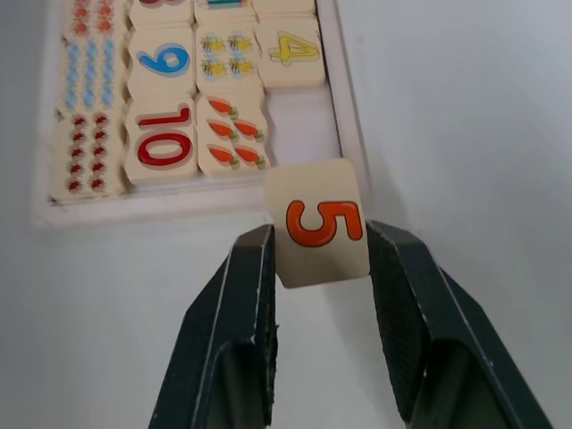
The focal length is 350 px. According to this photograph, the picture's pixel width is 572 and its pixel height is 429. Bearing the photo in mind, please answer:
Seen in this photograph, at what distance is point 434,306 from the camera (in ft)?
0.21

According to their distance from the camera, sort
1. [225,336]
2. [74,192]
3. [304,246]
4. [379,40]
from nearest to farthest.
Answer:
1. [225,336]
2. [304,246]
3. [74,192]
4. [379,40]

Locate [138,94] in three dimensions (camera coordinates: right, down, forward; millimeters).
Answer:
(-60, -49, 143)

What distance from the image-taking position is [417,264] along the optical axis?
7.2cm

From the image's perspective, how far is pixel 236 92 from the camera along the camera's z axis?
0.14 metres

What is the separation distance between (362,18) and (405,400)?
0.15 m

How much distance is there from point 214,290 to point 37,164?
0.372 ft

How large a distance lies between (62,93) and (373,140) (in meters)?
0.13

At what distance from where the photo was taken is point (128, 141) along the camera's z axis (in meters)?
0.14

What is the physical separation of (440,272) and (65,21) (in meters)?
0.18

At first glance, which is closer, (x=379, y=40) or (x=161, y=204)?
(x=161, y=204)

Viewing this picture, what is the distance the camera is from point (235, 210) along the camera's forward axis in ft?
0.44

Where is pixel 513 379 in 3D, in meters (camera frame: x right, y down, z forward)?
(0.036, 0.026, 0.053)

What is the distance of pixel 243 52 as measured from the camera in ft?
0.49

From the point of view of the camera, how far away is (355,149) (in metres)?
0.14

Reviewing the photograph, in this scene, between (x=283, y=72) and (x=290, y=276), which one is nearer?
(x=290, y=276)

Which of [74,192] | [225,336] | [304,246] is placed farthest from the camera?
[74,192]

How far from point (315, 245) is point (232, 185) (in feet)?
0.17

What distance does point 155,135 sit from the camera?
0.14m

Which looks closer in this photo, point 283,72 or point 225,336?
point 225,336

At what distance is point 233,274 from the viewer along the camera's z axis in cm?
7.3

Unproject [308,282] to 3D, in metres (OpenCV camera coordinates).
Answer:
(0.007, 0.021, 0.101)

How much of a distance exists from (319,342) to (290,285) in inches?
1.27
